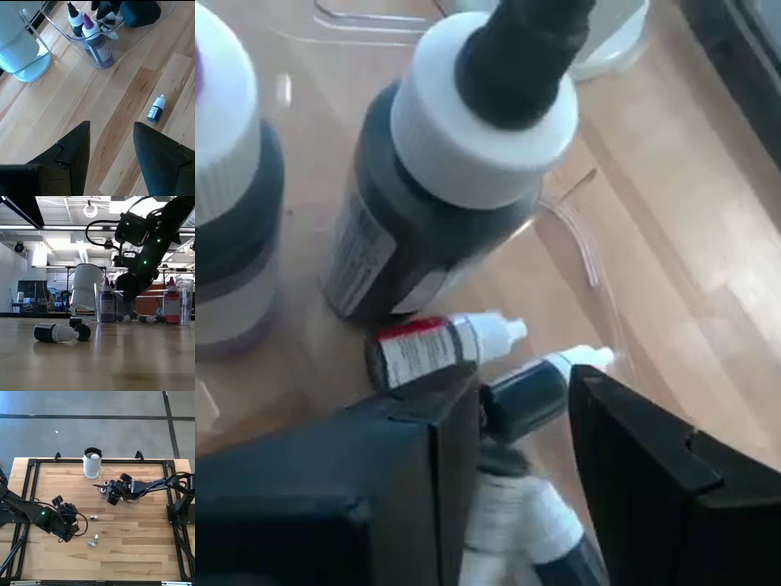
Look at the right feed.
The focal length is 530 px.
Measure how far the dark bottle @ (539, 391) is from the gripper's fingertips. About 5.0 cm straight-line.
